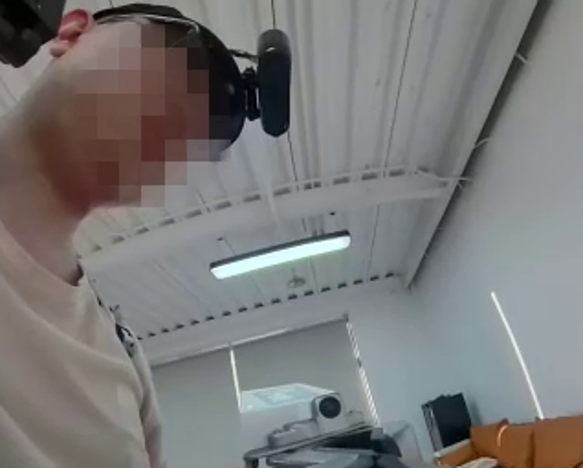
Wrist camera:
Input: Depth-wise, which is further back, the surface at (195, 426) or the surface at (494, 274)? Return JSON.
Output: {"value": "surface at (195, 426)"}
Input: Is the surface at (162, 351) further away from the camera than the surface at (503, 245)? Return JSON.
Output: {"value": true}
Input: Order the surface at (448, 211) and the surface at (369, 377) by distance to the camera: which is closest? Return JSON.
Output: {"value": "surface at (448, 211)"}
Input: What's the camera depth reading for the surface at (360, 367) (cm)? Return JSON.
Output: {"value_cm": 327}
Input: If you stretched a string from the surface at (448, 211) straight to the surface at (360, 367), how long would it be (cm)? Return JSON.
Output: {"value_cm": 226}
